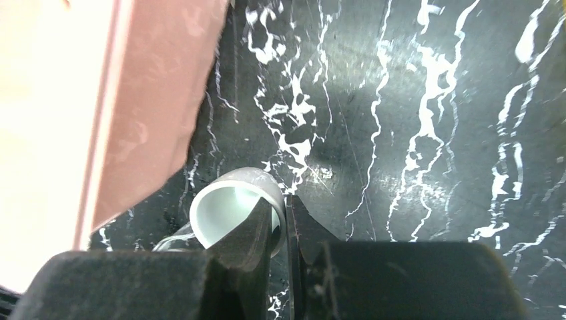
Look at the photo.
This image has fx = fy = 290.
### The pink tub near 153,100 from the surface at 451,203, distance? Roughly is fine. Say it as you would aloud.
twenty-three centimetres

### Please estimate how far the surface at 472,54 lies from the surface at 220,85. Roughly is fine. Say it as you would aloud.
nineteen centimetres

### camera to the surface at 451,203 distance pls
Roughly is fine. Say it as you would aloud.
twenty-three centimetres

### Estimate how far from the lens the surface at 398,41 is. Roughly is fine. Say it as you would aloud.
twenty-one centimetres

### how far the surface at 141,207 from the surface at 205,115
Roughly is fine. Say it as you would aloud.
twelve centimetres

